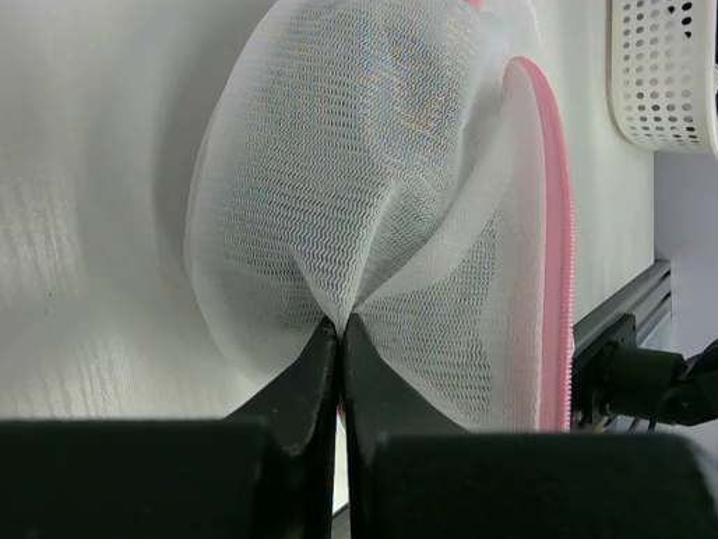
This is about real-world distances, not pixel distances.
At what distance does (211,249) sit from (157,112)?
0.059m

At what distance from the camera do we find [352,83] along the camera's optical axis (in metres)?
0.137

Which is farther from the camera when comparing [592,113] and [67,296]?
[592,113]

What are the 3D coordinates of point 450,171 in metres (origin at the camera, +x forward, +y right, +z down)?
(0.143, 0.024, -0.026)

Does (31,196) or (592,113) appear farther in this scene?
(592,113)

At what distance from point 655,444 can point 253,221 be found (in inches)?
4.67

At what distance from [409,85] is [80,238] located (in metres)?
0.104

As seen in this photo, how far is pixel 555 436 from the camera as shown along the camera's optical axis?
3.4 cm

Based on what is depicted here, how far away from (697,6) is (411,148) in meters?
0.437

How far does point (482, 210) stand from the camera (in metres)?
0.139

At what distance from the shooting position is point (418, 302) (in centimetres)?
13.4

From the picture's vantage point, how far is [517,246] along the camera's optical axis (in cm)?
13.4

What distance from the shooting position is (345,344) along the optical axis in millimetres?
120

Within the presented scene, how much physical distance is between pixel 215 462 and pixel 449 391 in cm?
10.4

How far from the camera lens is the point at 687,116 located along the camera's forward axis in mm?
469

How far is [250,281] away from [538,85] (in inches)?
3.67

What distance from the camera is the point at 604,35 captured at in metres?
0.499

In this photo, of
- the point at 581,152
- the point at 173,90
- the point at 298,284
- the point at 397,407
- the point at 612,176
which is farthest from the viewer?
the point at 612,176

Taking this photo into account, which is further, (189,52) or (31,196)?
(189,52)

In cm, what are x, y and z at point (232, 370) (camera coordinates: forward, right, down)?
(20.3, -4.7, 3.8)

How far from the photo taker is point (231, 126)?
0.476ft

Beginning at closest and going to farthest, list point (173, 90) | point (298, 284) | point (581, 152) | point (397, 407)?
point (397, 407)
point (298, 284)
point (173, 90)
point (581, 152)

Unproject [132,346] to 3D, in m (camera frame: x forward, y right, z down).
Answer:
(0.172, -0.072, 0.025)
